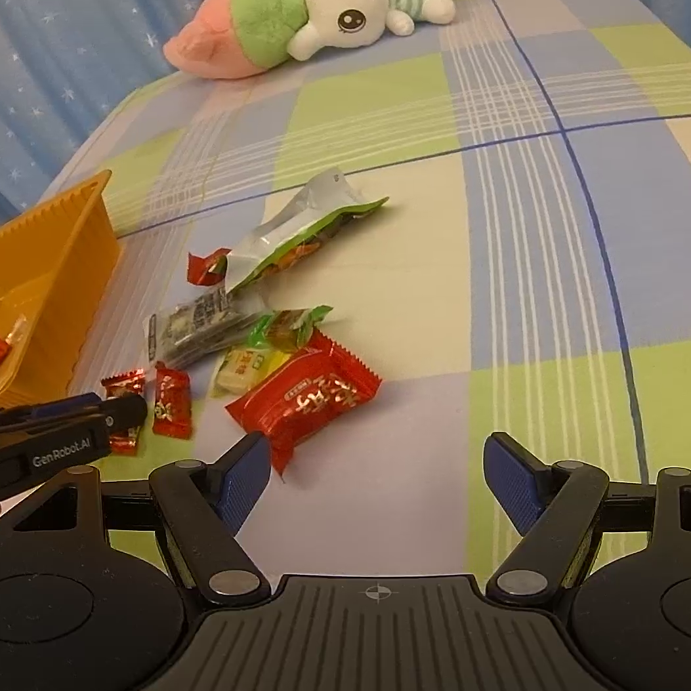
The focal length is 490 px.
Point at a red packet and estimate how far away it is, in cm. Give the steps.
Position in the image: (321, 380)
Opposite edges: (280, 368), (327, 423)
Size in the image = sqrt((327 - 280)^2 + (423 - 368)^2) = 72 px
True size ≈ 3.3 cm
Depth = focal length * true size / size in the image = 490 * 3.3 / 72 = 22.5 cm
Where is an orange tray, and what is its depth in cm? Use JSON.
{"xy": [8, 282], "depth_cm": 43.7}
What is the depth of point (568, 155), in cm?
28.9
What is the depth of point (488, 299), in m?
0.245
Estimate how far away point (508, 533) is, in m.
0.177
